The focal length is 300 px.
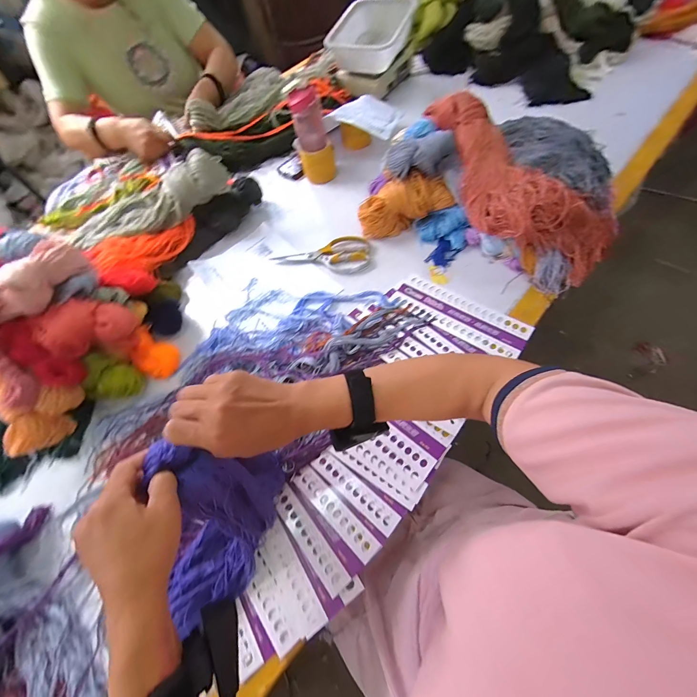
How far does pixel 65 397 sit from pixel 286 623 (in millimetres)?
479

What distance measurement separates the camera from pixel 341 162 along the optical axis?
0.819 metres

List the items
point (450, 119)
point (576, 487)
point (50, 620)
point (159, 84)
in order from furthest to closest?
point (159, 84) > point (450, 119) > point (50, 620) > point (576, 487)

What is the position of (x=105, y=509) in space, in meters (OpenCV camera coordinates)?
(-0.201, 0.134, 0.248)

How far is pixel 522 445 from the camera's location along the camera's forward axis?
0.251 meters

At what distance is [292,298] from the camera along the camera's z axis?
618mm

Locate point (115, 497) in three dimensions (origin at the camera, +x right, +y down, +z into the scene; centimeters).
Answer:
(-19.8, 12.6, 25.5)

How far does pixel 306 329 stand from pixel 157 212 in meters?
0.446

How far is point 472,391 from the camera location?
0.308 meters

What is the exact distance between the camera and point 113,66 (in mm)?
892

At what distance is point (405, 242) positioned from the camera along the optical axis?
651 millimetres

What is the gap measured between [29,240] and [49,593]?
0.517m

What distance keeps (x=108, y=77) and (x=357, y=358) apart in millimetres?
1173

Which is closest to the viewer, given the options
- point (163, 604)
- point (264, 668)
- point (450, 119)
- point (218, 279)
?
point (163, 604)

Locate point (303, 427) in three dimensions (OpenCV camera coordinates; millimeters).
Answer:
(-46, 81, 308)

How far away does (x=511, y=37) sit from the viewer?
97.9 centimetres

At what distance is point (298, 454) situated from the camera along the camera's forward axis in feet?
1.507

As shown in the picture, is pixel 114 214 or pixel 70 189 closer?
pixel 114 214

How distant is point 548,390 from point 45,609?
0.669 metres

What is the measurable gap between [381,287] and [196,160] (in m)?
0.460

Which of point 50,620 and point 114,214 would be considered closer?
point 50,620

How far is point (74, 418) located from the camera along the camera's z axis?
525mm

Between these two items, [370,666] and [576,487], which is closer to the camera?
[576,487]
